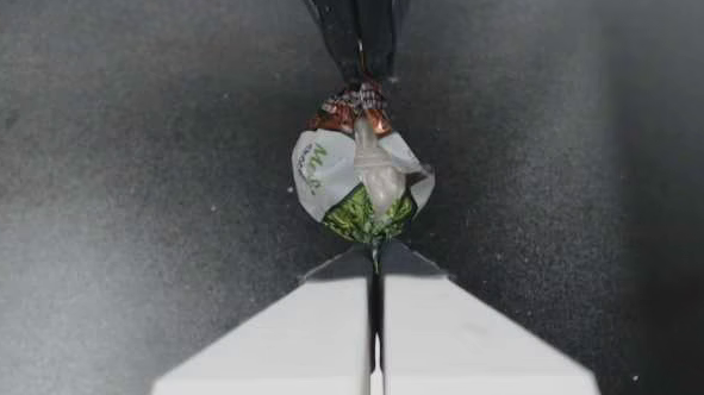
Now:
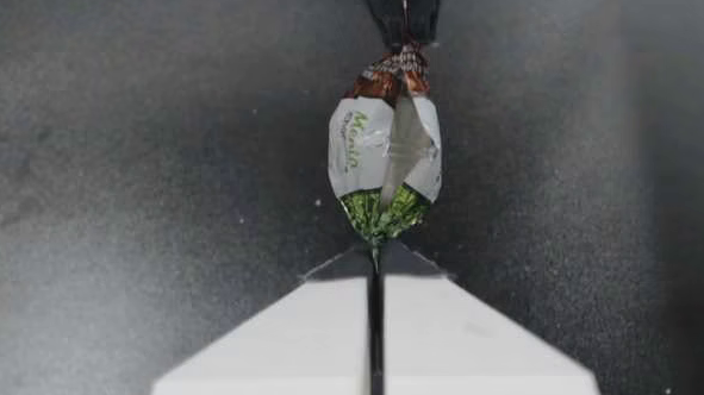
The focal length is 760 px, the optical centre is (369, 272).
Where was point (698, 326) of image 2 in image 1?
[666, 314]
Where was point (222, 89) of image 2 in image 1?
[192, 73]
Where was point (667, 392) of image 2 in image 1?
[634, 378]
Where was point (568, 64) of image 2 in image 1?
[542, 48]
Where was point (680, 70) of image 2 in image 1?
[653, 55]
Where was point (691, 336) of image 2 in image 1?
[658, 323]
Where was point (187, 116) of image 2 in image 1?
[157, 100]
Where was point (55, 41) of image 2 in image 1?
[20, 21]
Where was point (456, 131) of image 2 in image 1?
[429, 117]
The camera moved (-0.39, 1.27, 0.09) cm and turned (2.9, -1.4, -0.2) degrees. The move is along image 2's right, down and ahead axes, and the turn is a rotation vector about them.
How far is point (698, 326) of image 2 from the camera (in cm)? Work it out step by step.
In image 1: (666, 314)
Lens distortion: small
Corrected for the turn = (666, 314) rotated by (-2.9, 1.4, 0.2) degrees = (689, 354)
Shift in y = 354 - 326 = 28 px
Pixels from centre = 354 - 272 = 82 px
Depth = (focal length * move down - pixels from centre * move ahead) / shift = (760 * 1.27 - 82 * 0.09) / 28 = (965.2 - 7.38) / 28 = 957.82 / 28 = 34.2 cm
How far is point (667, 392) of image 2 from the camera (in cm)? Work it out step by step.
In image 1: (634, 378)
Lens distortion: small
Corrected for the turn = (634, 378) rotated by (-2.9, 1.4, 0.2) degrees = (657, 420)
Shift in y = 420 - 392 = 28 px
Pixels from centre = 420 - 272 = 148 px
Depth = (focal length * move down - pixels from centre * move ahead) / shift = (760 * 1.27 - 148 * 0.09) / 28 = (965.2 - 13.32) / 28 = 951.88 / 28 = 34.0 cm
